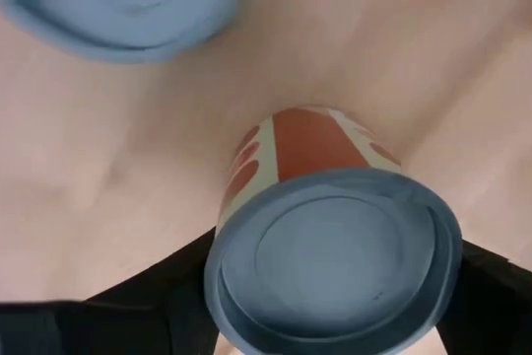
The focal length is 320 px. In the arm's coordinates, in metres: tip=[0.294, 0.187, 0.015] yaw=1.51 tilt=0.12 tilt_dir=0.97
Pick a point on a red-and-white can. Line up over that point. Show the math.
Red-and-white can: at (333, 248)
Going straight down, the gripper lands at: (327, 234)
Gap right in the picture ≈ -0.004 m
Gap up in the picture ≈ 0.012 m (measured in the arm's xy plane; from this camera angle, the point appears below the landing spot)
Picture right, in the arm's axes = (cos(yaw), sin(yaw)) = (cos(1.51), sin(1.51)) = (0.061, 0.998)
Picture up, in the arm's axes = (-sin(yaw), cos(yaw)) = (-0.998, 0.061)
Move = gap right × picture right + gap up × picture up = -0.004 × (0.061, 0.998) + 0.012 × (-0.998, 0.061) = (-0.012, -0.003) m
New position = tip + move = (0.294, 0.187) + (-0.012, -0.003) = (0.282, 0.184) m
Length of the move = √((-0.012)² + (-0.003)²) = 0.012 m
Lined up to begin with (within 0.02 m)? 0.012 < 0.02, so yes
